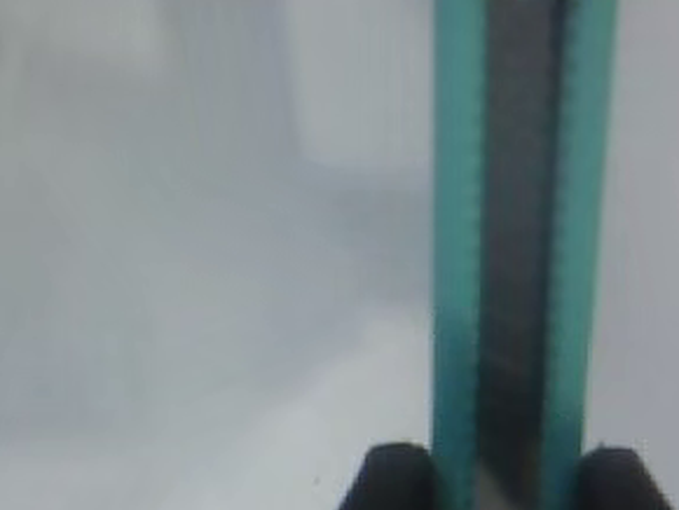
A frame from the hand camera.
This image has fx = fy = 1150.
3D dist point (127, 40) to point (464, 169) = 7.8 cm
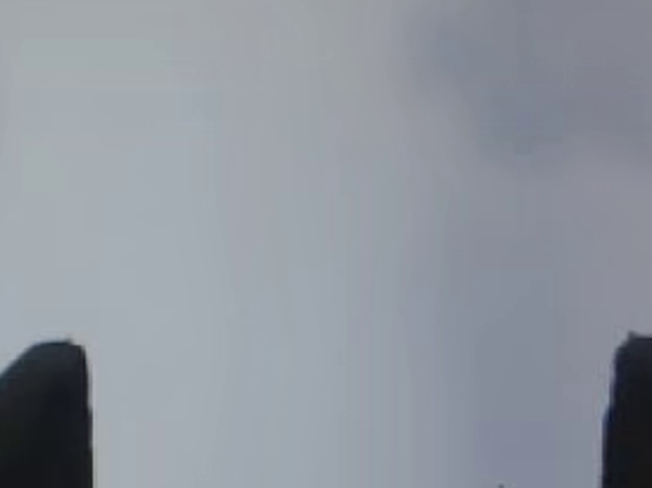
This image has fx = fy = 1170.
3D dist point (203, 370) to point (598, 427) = 11.3 cm
